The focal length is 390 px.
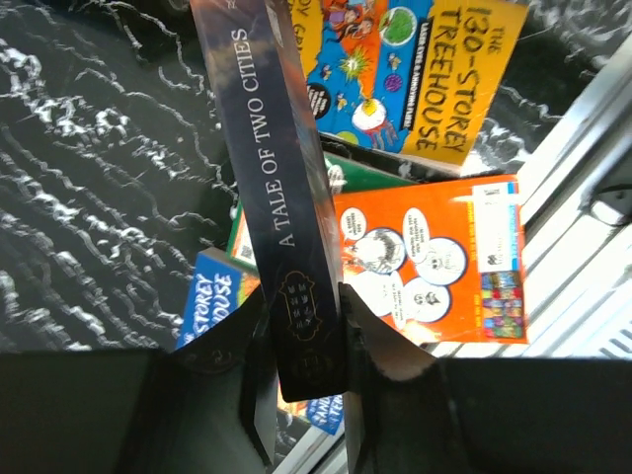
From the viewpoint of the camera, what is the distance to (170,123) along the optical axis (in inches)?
15.82

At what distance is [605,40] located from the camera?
28.4cm

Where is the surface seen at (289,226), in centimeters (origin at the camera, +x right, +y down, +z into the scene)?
(-0.8, -0.4, 10.7)

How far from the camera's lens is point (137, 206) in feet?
1.426

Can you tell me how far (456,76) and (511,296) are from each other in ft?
0.574

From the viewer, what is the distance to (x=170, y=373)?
0.036m

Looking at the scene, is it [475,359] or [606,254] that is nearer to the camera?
[475,359]

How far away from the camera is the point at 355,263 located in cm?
32.3

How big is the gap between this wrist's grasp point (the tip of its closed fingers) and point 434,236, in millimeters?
180

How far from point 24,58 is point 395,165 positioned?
0.446 metres

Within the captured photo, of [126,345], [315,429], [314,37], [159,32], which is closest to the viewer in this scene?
[314,37]

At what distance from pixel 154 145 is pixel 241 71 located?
34.7cm

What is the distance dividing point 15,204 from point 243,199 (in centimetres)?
53.3

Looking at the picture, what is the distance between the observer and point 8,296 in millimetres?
529

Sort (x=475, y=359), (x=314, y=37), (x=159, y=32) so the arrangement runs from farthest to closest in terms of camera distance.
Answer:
(x=159, y=32) → (x=314, y=37) → (x=475, y=359)

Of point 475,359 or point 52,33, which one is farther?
point 52,33

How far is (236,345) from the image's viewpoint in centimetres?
8.3

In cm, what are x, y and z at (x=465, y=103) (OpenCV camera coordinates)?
(11.5, -10.7, 29.8)

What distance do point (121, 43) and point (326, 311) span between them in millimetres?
425

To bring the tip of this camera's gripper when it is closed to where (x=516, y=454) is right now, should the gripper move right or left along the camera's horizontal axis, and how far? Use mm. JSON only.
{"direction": "right", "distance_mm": 17}

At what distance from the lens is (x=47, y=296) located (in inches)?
19.94

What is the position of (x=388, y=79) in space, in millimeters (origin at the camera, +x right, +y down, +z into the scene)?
(58, -131, 310)

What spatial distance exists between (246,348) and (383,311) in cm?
25.5

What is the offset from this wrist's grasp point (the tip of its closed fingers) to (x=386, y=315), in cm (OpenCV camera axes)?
(6.0, 4.4, 17.5)

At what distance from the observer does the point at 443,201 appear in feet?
0.966

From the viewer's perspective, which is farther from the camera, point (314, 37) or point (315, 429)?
point (315, 429)

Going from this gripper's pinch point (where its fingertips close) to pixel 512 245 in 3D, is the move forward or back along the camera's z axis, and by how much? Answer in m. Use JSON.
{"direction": "forward", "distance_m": 0.137}
